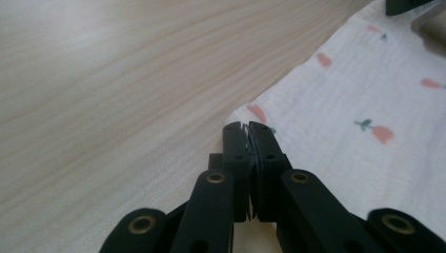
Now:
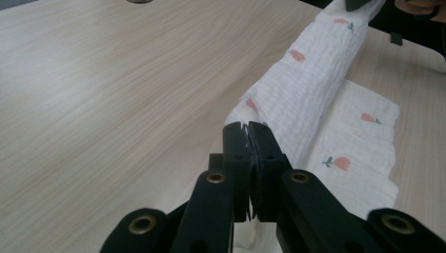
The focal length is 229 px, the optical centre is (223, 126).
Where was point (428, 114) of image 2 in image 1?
out of view
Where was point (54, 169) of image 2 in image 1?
[83, 157]
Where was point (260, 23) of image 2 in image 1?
out of view
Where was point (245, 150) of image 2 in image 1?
on the gripper
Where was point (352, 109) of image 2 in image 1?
out of view
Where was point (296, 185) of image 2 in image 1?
on the gripper
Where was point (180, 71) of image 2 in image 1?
[273, 33]
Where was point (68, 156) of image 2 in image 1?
[109, 138]
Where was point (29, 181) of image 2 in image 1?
[40, 174]
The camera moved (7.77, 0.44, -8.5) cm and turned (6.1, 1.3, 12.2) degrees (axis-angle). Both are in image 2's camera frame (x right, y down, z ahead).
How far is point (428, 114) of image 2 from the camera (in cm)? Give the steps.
Same point in image 1: out of view, so can't triangulate
Estimated depth ≈ 30.0 cm
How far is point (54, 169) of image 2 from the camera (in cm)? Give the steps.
Same point in image 1: (83, 157)
Lens distortion: small
With the camera's turn undone = (83, 157) rotated by (-6.1, -1.3, -12.2) degrees = (85, 214)
Disparity in y = 214 − 169 = 45 px
Pixels from centre = 214 − 126 = 88 px
Depth = (focal length × move down − pixels from centre × move ahead) / disparity = (229 × 0.44 − 88 × (-8.5)) / 45 = (100.76 − (-748)) / 45 = 848.76 / 45 = 18.9 cm
